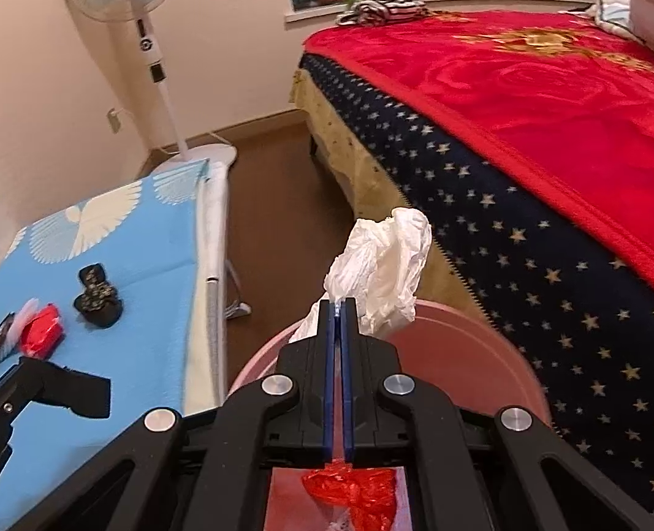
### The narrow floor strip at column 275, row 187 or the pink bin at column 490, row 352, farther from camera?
narrow floor strip

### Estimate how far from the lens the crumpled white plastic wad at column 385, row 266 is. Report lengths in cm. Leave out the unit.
14.5

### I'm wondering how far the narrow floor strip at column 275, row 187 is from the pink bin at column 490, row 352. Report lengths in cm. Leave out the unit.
108.3

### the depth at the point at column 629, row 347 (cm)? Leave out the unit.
15.0

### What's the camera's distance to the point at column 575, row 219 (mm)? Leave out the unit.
189

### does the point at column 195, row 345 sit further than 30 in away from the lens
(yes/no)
no

